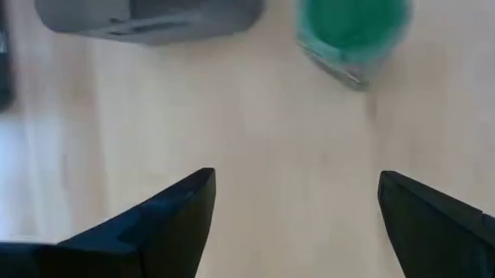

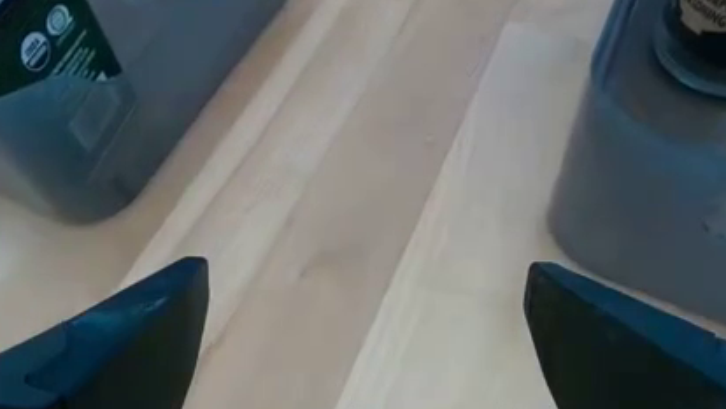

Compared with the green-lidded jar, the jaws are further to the right in the image.
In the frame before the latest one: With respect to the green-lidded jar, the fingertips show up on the left side of the frame.
